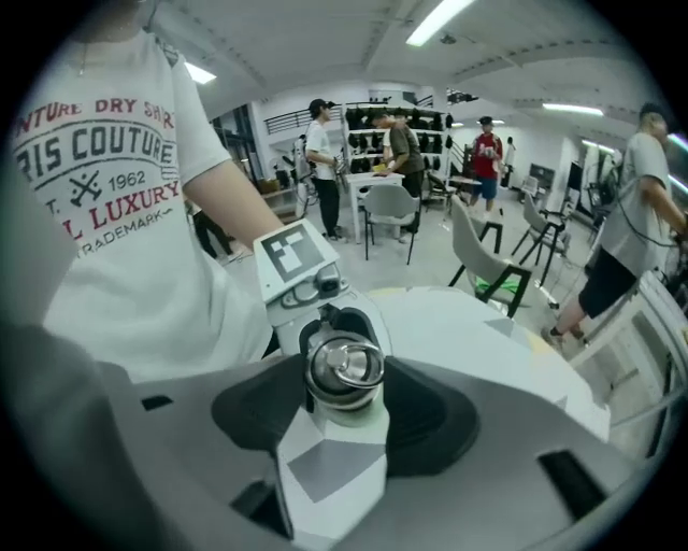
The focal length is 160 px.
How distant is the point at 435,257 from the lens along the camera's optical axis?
1608mm

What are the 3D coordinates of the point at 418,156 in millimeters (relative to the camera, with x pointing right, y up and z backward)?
(858, 1435, -1578)

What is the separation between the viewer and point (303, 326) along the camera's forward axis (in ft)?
0.525

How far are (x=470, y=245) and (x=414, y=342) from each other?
1.929ft

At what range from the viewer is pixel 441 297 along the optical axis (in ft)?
0.997

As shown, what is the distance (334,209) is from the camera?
5.967ft

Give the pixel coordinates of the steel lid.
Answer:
(345, 368)

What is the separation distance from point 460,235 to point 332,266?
0.735 metres

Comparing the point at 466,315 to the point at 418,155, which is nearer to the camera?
the point at 466,315

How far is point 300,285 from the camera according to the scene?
168 millimetres

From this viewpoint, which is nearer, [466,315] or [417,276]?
[466,315]

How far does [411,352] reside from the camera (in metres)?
0.229

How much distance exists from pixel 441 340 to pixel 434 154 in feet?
11.472

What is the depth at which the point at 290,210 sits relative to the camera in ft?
10.335

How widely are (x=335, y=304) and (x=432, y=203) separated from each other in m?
3.672

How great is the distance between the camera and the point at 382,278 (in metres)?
1.469

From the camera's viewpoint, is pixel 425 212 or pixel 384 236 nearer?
pixel 384 236

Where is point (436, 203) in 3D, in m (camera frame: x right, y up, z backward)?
(1.890, 1.526, -2.971)
